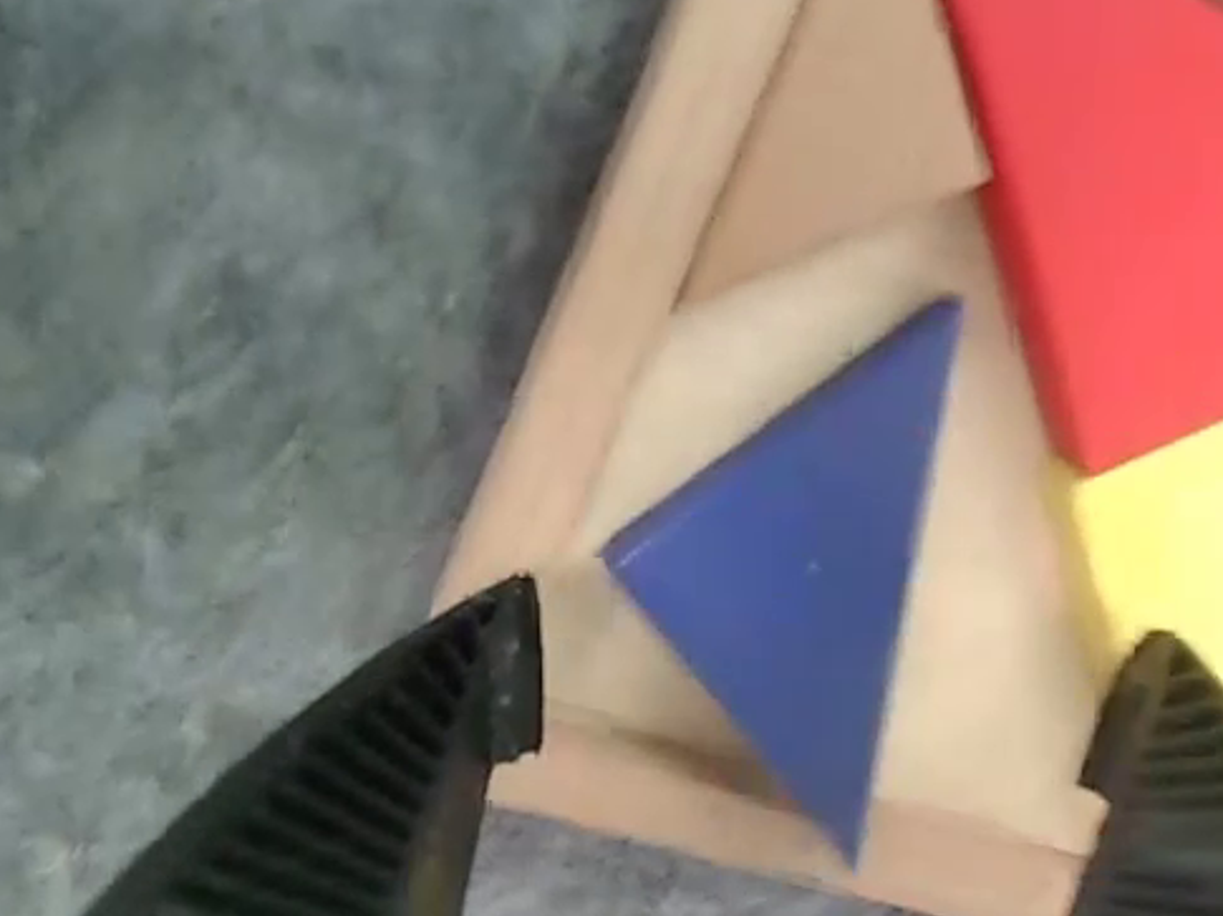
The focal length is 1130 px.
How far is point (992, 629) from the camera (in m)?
0.144
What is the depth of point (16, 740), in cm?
13.1
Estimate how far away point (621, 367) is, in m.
0.118
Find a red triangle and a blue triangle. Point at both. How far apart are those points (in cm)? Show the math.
Red triangle: at (1201, 195), depth ≈ 12.1 cm
Blue triangle: at (770, 569), depth ≈ 12.6 cm
Difference in the image plane ≈ 6.0 cm
Depth difference = 12.6 − 12.1 = 0.5 cm
Straight-line distance = √(difference in the image plane² + depth difference²) = √(6.0² + 0.5²) = 6.0 cm
